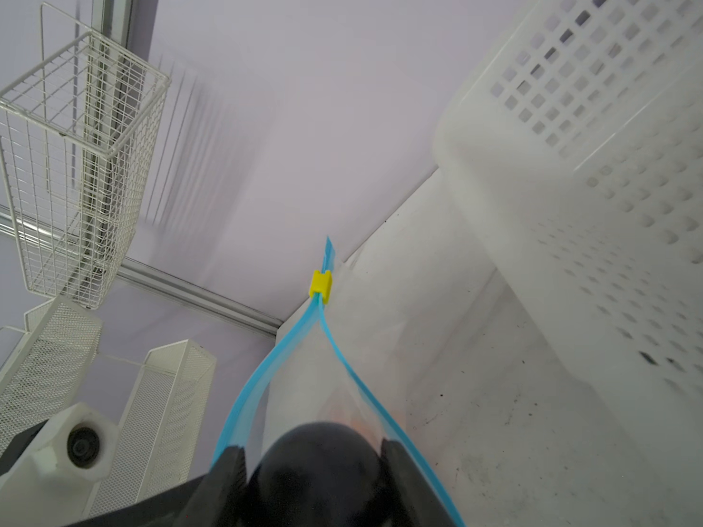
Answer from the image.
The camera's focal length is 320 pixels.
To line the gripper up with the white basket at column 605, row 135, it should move 21.7 centimeters right and 6.8 centimeters up.
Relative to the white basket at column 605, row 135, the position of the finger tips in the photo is lower.
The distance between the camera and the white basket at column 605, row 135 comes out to 23.1 centimeters.
